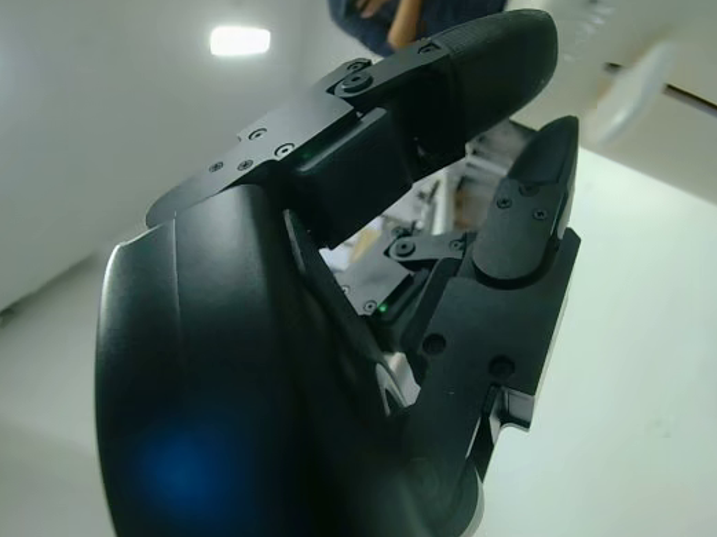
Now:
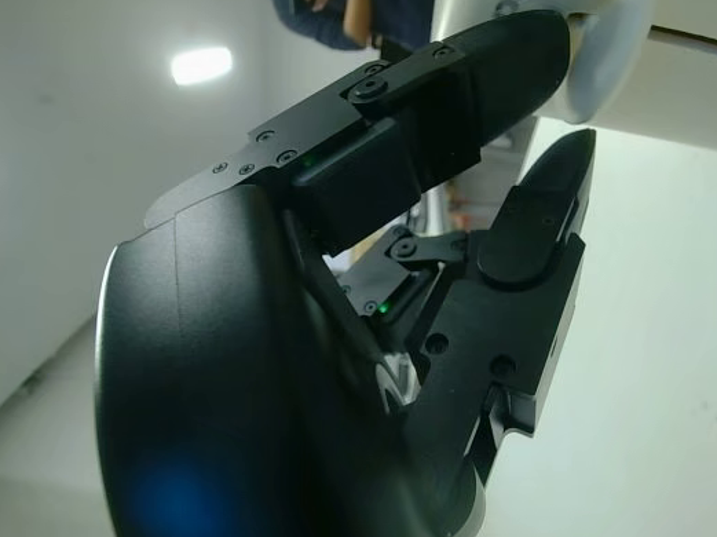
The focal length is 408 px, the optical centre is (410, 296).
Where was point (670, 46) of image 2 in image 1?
[679, 103]
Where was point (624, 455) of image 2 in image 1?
[582, 461]
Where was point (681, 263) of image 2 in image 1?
[662, 297]
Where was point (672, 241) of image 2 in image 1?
[657, 277]
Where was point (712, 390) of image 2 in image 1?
[669, 408]
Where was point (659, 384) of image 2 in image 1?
[625, 400]
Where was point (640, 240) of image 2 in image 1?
[631, 273]
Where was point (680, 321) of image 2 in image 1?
[652, 347]
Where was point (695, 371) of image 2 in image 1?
[657, 391]
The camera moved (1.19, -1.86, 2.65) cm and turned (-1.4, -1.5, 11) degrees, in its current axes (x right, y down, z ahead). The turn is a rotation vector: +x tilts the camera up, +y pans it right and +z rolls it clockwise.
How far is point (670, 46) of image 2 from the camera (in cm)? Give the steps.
In image 1: (679, 103)
Lens distortion: small
Without the rotation = (679, 103) rotated by (1.4, 1.5, -11) degrees = (654, 37)
Parallax in x = 654 - 670 = -16 px
Pixels from centre = 654 - 410 = 244 px
Depth = (focal length × move right - pixels from centre × move ahead) / parallax = (408 × 1.19 - 244 × 2.65) / (-16) = (485.52 - 646.6) / (-16) = -161.08 / (-16) = 10.1 cm
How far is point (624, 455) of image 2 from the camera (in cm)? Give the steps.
In image 1: (582, 461)
Lens distortion: small
Without the rotation = (582, 461) rotated by (1.4, 1.5, -11) degrees = (621, 415)
Parallax in y = 415 - 455 = -40 px
Pixels from centre = 415 - 296 = 119 px
Depth = (focal length × move down - pixels from centre × move ahead) / parallax = (408 × (-1.86) - 119 × 2.65) / (-40) = (-758.88 - 315.35) / (-40) = -1074.23 / (-40) = 26.9 cm
